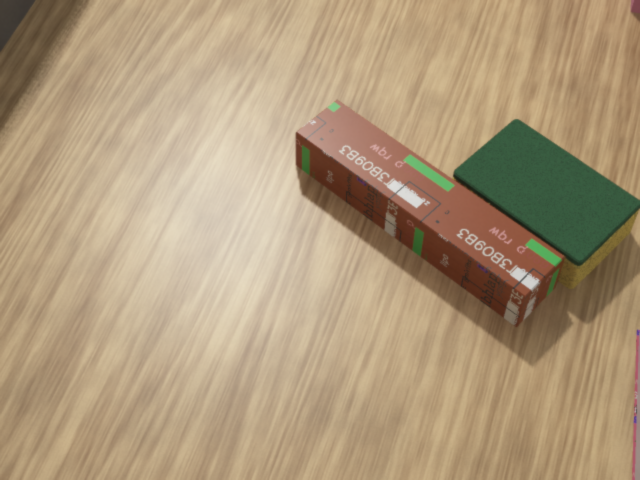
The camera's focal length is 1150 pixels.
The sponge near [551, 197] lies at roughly 77.0 centimetres from the camera.
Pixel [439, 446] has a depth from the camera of 70.0 centimetres.
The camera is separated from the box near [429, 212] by 75.8 centimetres.
